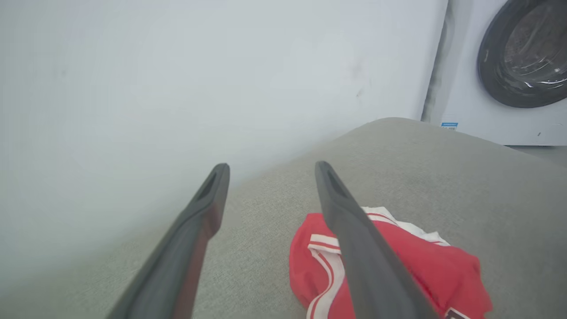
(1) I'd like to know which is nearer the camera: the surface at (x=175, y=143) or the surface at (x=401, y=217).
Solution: surface at (x=401, y=217)
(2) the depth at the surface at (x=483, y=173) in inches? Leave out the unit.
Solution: 16.1
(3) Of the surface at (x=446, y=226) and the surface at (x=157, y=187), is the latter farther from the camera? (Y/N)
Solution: Y.
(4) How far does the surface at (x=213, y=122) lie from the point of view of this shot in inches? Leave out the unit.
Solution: 20.1
